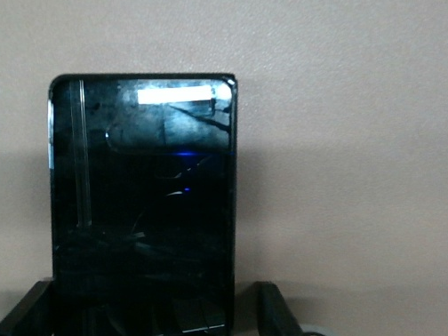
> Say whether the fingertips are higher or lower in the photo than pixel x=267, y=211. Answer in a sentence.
The fingertips are lower in the photo.
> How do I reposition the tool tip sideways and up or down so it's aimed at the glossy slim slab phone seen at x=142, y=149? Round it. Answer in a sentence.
Move 0 inches left and 3 inches up to align with the glossy slim slab phone.
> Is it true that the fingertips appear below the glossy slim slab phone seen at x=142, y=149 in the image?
Yes.
